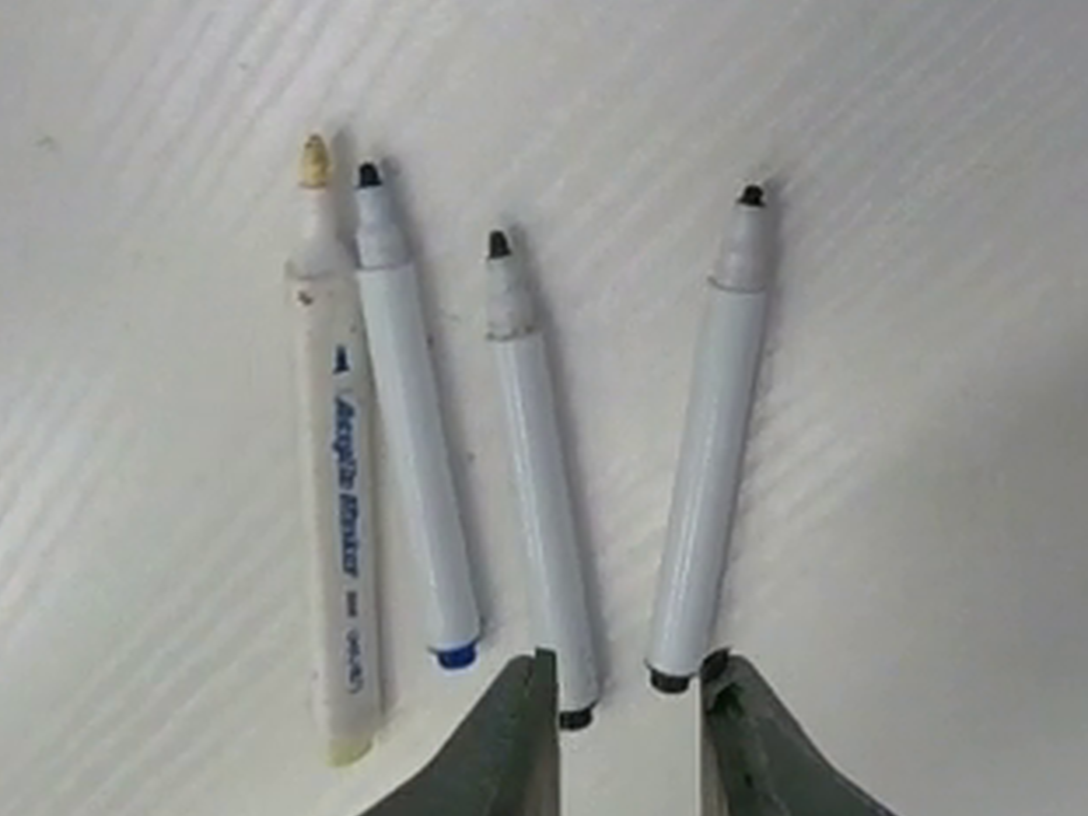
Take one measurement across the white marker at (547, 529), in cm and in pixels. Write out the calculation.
Real span ≈ 8.6 cm
Opposite edges: (500, 232), (579, 726)
Span in pixels = √((579 - 500)² + (726 - 232)²) = 500 px
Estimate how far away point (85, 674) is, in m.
0.268
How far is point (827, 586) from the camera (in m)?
0.224
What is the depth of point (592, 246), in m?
0.208
